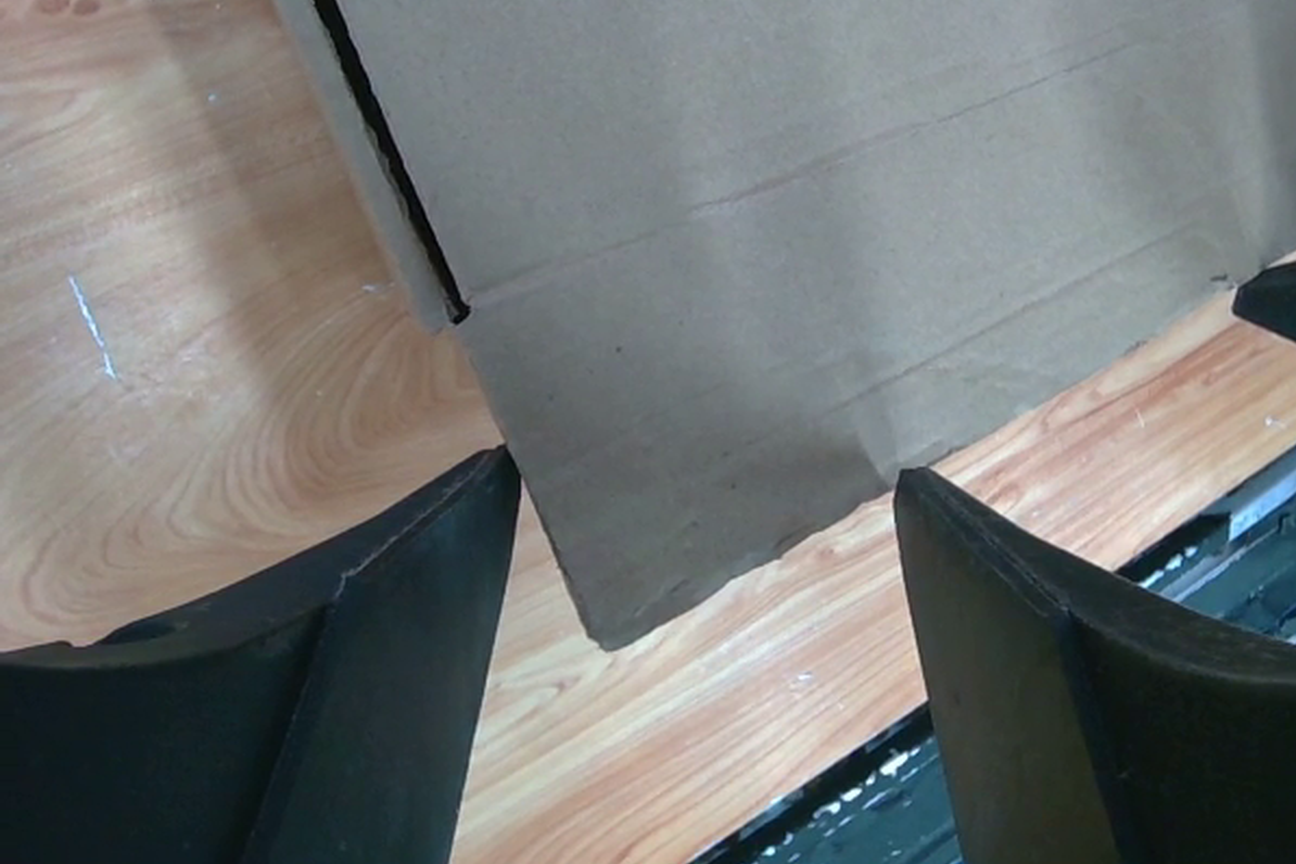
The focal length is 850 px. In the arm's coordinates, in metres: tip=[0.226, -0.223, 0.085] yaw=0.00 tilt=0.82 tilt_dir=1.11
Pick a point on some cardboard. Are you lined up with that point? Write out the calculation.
Cardboard: at (817, 146)
Where the gripper would land if lowered vertically: (703, 471)
Offset right in the picture ≈ 0.019 m
Offset up in the picture ≈ 0.057 m
Picture right, in the arm's axes = (cos(yaw), sin(yaw)) = (cos(0.00), sin(0.00)) = (1.000, 0.000)
Picture up, in the arm's axes = (-sin(yaw), cos(yaw)) = (0.000, 1.000)
Move = offset right × picture right + offset up × picture up = 0.019 × (1.000, 0.000) + 0.057 × (0.000, 1.000) = (0.019, 0.057) m
Target = tip + move = (0.226, -0.223) + (0.019, 0.057) = (0.245, -0.166) m
Length of the move = √(0.019² + 0.057²) = 0.060 m
Lined up (within 0.02 m)? 0.060 ≥ 0.02, so no
